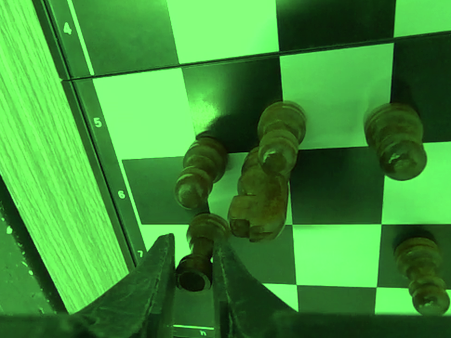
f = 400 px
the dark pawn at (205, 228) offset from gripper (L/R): 0.004 m right
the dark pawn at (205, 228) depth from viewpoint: 0.147 m
